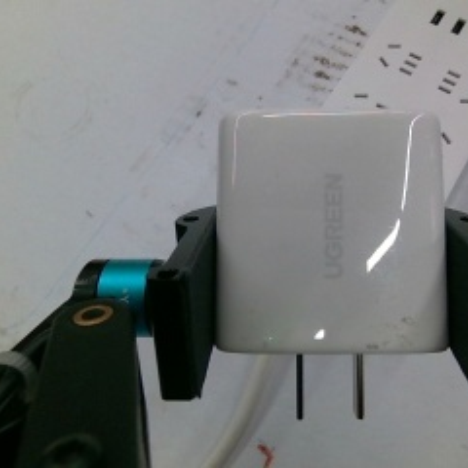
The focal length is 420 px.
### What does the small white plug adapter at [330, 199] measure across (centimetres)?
around 4.1 cm

